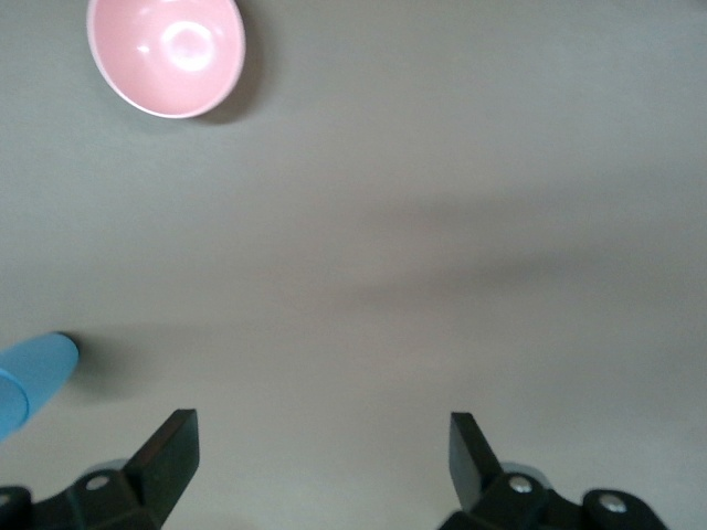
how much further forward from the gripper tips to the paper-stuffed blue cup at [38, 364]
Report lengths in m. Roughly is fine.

Around 0.28 m forward.

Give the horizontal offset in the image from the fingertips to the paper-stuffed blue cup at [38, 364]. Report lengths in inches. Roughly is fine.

Best guess: 13 in left.

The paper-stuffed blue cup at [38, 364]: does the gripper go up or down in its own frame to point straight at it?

The gripper should go down.

